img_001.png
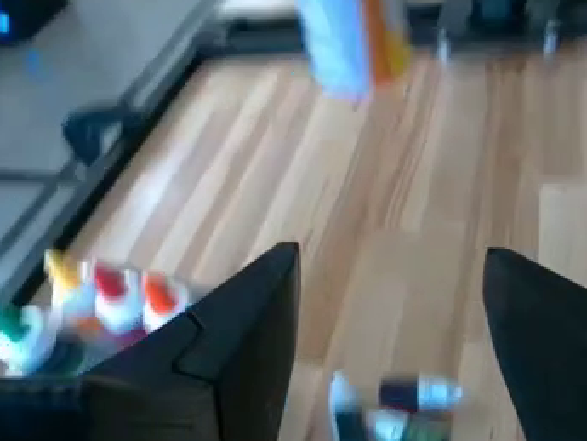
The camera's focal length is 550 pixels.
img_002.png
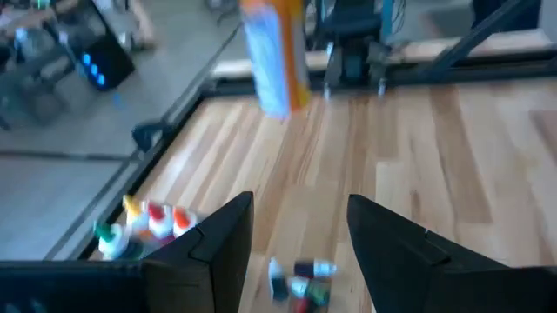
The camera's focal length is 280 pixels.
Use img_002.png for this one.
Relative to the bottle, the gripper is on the right.
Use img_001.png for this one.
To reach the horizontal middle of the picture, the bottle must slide right.
